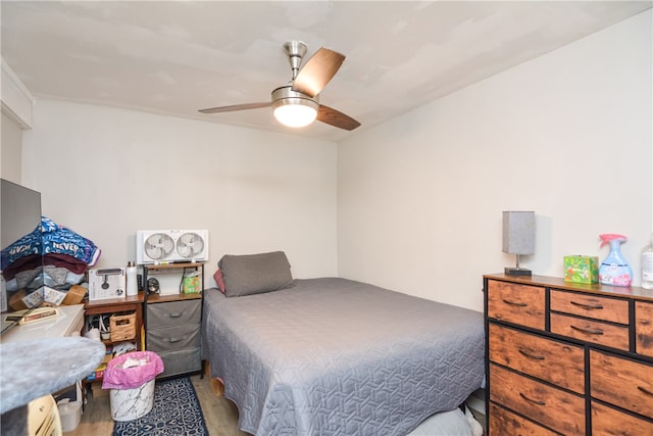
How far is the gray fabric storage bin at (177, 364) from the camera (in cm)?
290.8
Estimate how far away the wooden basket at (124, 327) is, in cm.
270.1
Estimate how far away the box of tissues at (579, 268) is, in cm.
183.8
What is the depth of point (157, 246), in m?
3.055
